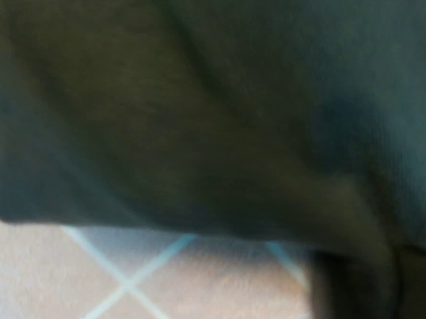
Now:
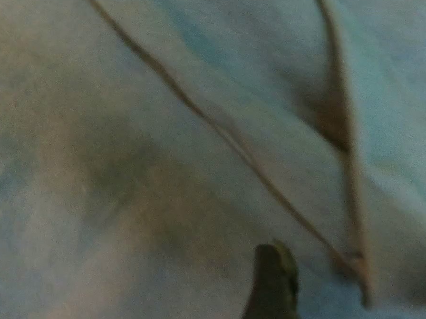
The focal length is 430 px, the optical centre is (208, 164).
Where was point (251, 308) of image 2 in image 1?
on the gripper
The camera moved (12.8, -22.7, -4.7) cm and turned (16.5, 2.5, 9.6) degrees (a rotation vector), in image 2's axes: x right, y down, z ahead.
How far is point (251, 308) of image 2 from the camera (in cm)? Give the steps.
Same point in image 1: it moves with the camera, so can't triangulate
Depth by eye ≈ 8.7 cm
